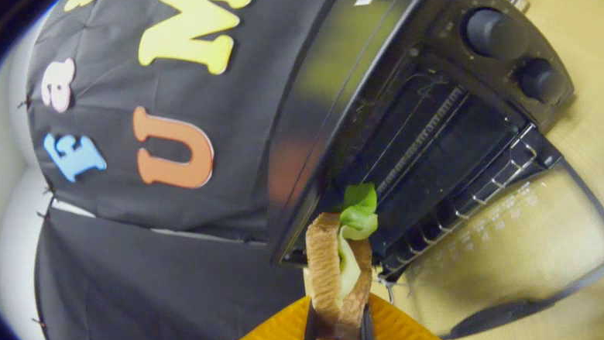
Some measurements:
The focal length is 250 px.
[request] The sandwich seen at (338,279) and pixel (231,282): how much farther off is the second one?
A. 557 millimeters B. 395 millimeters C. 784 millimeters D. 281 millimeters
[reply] C. 784 millimeters
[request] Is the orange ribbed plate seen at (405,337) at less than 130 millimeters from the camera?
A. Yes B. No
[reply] A. Yes
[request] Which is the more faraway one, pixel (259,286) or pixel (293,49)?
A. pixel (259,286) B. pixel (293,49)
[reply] A. pixel (259,286)
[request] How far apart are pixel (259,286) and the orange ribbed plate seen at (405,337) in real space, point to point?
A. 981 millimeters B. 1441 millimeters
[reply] A. 981 millimeters
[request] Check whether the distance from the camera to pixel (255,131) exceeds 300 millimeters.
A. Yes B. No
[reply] A. Yes
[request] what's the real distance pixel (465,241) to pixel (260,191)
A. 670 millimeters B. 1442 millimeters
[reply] A. 670 millimeters
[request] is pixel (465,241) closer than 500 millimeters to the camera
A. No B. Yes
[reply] B. Yes
